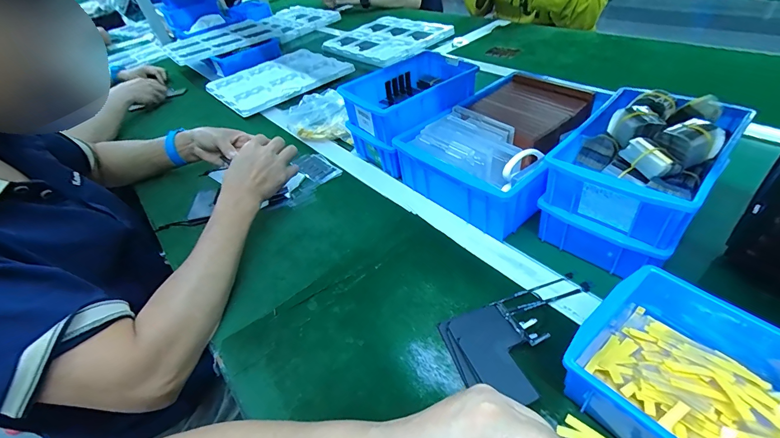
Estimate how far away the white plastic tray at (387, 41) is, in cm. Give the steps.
Edges: (322, 46), (453, 27)
Physical size ≈ 40.5 cm
Size in the image = √((453 − 322)² + (46 − 27)²) = 132 px
Focal length ≈ 360 px
Depth = focal length × physical size ÷ size in the image = 360 × 40.5 ÷ 132 = 110.5 cm
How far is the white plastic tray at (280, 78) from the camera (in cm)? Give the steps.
Edges: (226, 106), (347, 62)
Physical size ≈ 34.7 cm
Size in the image = √((347 − 226)² + (106 − 62)²) = 129 px
Depth = focal length × physical size ÷ size in the image = 360 × 34.7 ÷ 129 = 96.8 cm
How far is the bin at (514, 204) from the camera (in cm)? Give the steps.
Edges: (592, 89), (498, 240)
Physical size ≈ 26.4 cm
Size in the image = √((592 − 498)² + (240 − 89)²) = 178 px
Depth = focal length × physical size ÷ size in the image = 360 × 26.4 ÷ 178 = 53.4 cm
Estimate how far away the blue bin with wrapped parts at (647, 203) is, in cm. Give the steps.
Edges: (552, 150), (699, 209)
Physical size ≈ 17.1 cm
Size in the image = √((699 − 552)² + (209 − 150)²) = 158 px
Depth = focal length × physical size ÷ size in the image = 360 × 17.1 ÷ 158 = 39.0 cm
